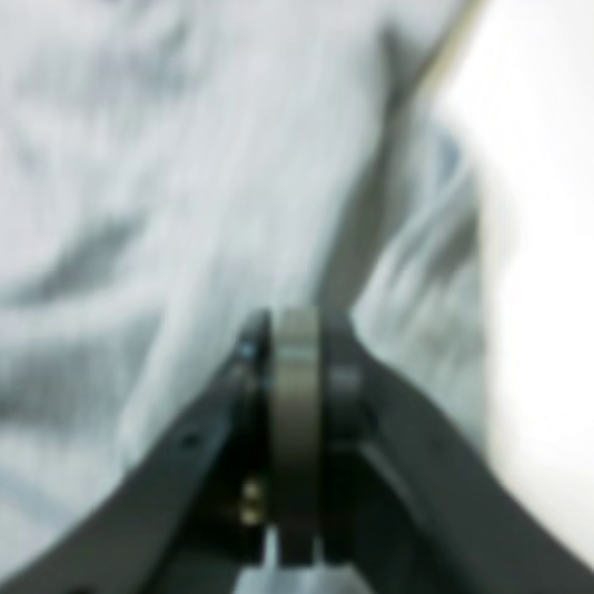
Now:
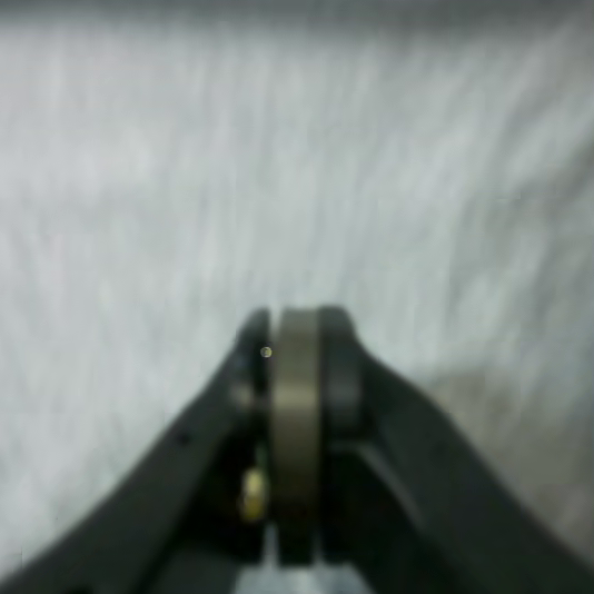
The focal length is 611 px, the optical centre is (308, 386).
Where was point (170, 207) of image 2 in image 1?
hidden
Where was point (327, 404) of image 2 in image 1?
on the gripper
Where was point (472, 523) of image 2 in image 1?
on the gripper
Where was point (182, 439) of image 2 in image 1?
on the gripper
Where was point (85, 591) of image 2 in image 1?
on the gripper
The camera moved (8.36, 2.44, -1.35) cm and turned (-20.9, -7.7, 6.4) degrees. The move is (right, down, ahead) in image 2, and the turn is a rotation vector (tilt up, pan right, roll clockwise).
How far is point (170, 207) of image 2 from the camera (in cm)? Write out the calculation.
In image 1: hidden, so can't triangulate
Depth: about 16.1 cm
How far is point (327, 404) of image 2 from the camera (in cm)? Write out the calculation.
In image 1: it moves with the camera, so can't triangulate
Depth: about 9.1 cm
